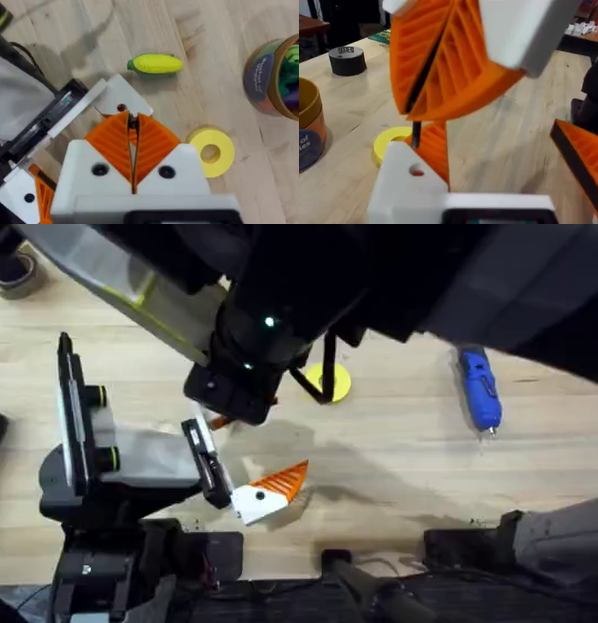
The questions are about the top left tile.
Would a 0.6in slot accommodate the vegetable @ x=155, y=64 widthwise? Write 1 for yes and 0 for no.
0

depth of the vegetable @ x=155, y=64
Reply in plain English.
The depth is 14.4in.

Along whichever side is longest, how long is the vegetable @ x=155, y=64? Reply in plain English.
It's about 3.6in long.

